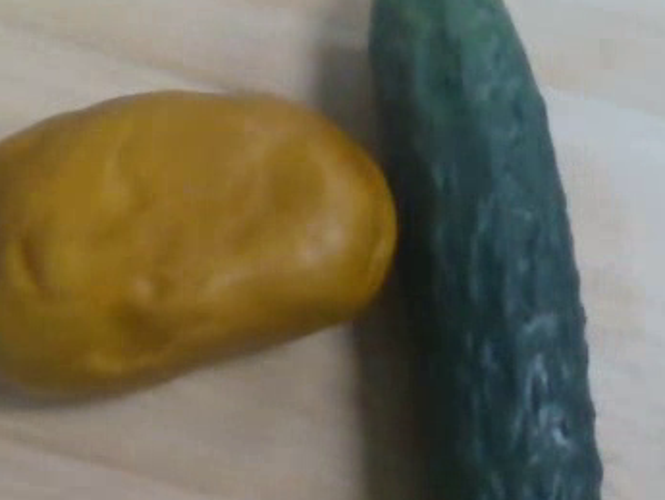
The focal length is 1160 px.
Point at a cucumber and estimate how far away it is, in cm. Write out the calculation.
Position in the image: (486, 269)
Edge pixels: (422, 372), (586, 352)
Size in the image = √((586 − 422)² + (372 − 352)²) = 165 px
Physical size ≈ 3.3 cm
Distance = focal length × physical size / size in the image = 1160 × 3.3 / 165 = 23.2 cm
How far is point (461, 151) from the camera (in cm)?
23.8
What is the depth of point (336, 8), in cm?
28.3
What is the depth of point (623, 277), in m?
0.281
